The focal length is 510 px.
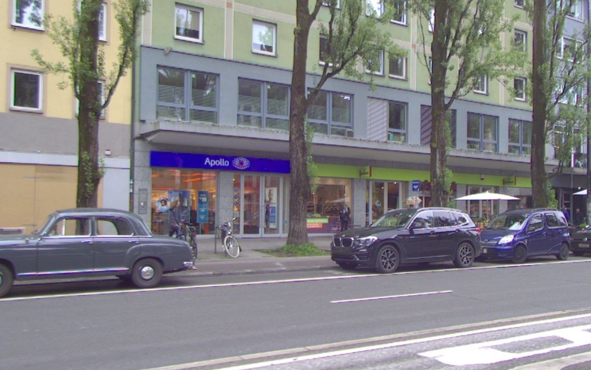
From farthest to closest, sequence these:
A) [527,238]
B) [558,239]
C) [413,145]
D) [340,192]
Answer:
[340,192] > [413,145] > [558,239] > [527,238]

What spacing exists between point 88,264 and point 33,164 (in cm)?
1142

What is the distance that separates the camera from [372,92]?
27082 millimetres

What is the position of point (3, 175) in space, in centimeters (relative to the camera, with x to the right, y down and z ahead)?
(-1065, -32, 1882)

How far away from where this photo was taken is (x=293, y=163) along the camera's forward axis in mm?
18078

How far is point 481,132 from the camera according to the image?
3764 cm

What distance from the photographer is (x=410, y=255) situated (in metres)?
13.4

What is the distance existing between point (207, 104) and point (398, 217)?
36.5 ft

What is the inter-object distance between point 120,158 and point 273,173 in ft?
23.0

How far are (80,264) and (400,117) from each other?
21783 millimetres

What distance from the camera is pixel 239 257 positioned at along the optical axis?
49.4 ft

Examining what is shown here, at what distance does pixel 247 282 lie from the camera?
1057 cm

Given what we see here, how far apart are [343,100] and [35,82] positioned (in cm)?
1473

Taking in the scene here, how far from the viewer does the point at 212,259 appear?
14421 mm

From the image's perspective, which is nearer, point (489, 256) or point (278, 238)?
point (489, 256)

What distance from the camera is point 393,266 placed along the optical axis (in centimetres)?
1380

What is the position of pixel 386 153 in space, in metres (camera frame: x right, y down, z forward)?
(4.79, -1.56, 26.76)

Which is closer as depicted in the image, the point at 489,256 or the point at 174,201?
the point at 489,256

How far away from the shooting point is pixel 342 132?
1016 inches

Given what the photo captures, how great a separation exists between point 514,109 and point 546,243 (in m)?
17.8

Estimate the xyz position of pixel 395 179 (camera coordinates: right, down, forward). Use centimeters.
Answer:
(544, -30, 2771)

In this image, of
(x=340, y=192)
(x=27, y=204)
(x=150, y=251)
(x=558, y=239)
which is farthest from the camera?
(x=340, y=192)

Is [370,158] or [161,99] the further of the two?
[370,158]
